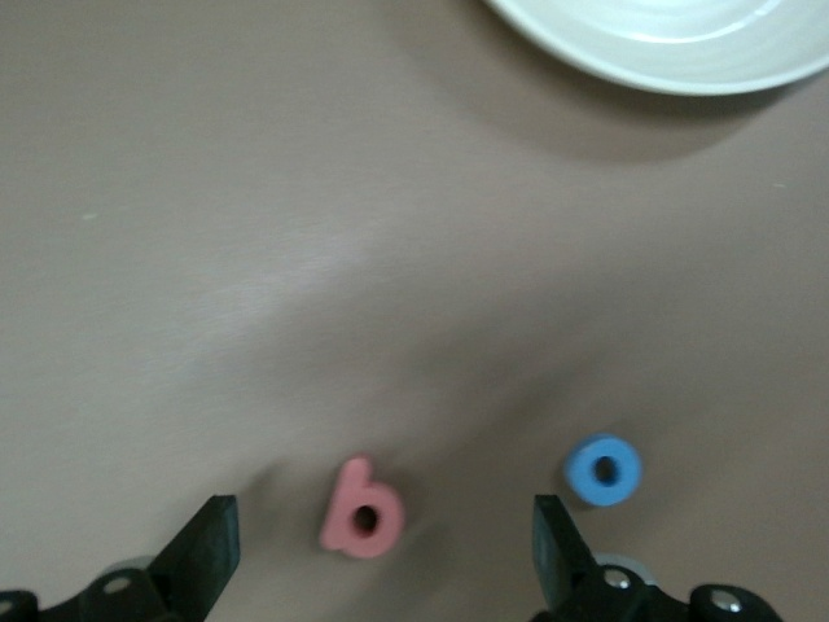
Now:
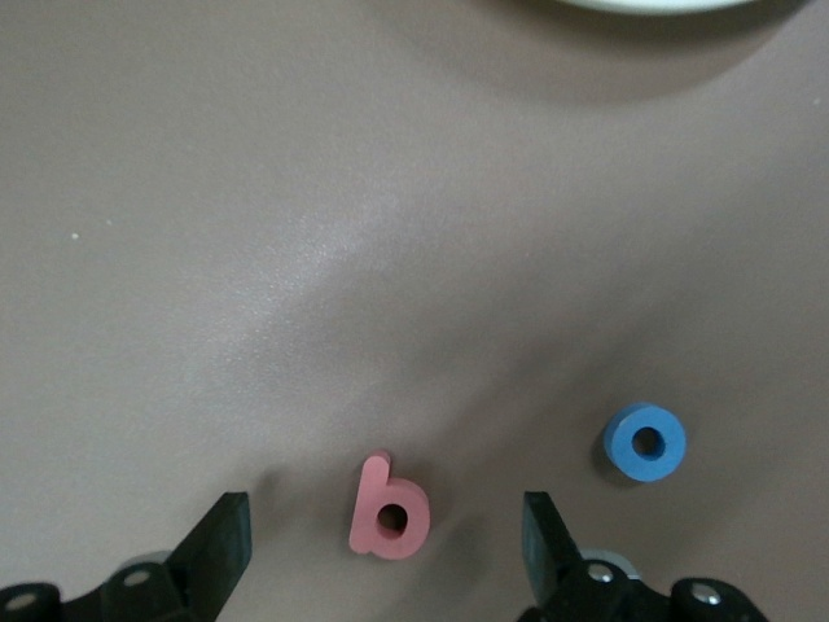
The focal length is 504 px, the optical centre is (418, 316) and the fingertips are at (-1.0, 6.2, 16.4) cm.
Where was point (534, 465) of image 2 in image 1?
[502, 483]
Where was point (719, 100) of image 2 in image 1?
[699, 172]
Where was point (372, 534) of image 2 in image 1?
[345, 532]
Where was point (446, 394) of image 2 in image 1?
[429, 407]
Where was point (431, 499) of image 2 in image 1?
[406, 504]
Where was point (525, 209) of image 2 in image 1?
[519, 245]
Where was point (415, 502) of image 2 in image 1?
[390, 505]
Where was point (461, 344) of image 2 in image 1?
[449, 362]
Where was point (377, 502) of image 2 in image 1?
[354, 502]
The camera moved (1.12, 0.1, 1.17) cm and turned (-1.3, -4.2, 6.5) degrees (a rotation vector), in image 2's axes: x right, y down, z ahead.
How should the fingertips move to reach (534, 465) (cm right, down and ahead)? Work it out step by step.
In image 1: (502, 483)
Lens distortion: small
Without the rotation = (502, 483) rotated by (1.3, 4.2, -6.5) degrees = (558, 460)
Disparity in x = 558 − 534 = 24 px
Pixels from centre = 558 − 418 = 140 px
Depth = (focal length × move right − pixels from centre × move ahead) / disparity = (504 × 1.12 − 140 × 1.17) / 24 = (564.48 − 163.8) / 24 = 400.68 / 24 = 16.7 cm
Right of the camera = (x − centre x) × depth / focal length = (534 − 418) × 16.7 / 504 = 3.8 cm
Down from the camera = (y − centre y) × depth / focal length = (465 − 316) × 16.7 / 504 = 4.9 cm
Offset = (right, down, depth) − fingertips = (3.8, 4.9, 16.7) − (-1.0, 6.2, 16.4) = (4.8, -1.3, 0.3) cm
Between the fingers? maybe
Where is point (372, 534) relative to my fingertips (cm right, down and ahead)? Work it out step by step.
In image 1: (345, 532)
Lens distortion: small
Without the rotation = (345, 532) rotated by (1.3, 4.2, -6.5) degrees = (407, 522)
Disparity in x = 407 − 372 = 35 px
Pixels from centre = 407 − 418 = -11 px
Depth = (focal length × move right − pixels from centre × move ahead) / disparity = (504 × 1.12 − (-11) × 1.17) / 35 = (564.48 − (-12.87)) / 35 = 577.35 / 35 = 16.5 cm
Right of the camera = (x − centre x) × depth / focal length = (372 − 418) × 16.5 / 504 = -1.5 cm
Down from the camera = (y − centre y) × depth / focal length = (534 − 316) × 16.5 / 504 = 7.1 cm
Offset = (right, down, depth) − fingertips = (-1.5, 7.1, 16.5) − (-1.0, 6.2, 16.4) = (-0.5, 0.9, 0.1) cm
Between the fingers? yes
